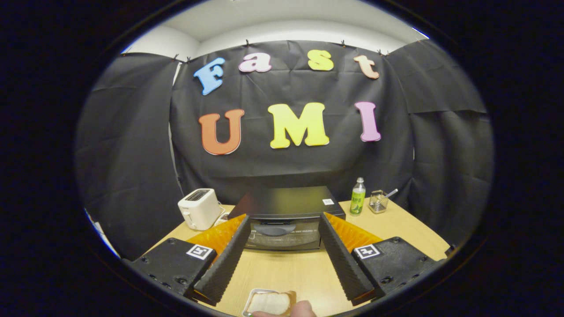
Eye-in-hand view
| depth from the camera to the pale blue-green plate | Not visible. |
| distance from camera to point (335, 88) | 75.2 centimeters. |
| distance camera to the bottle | 54.8 centimeters. |
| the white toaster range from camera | 47.2 centimeters. |
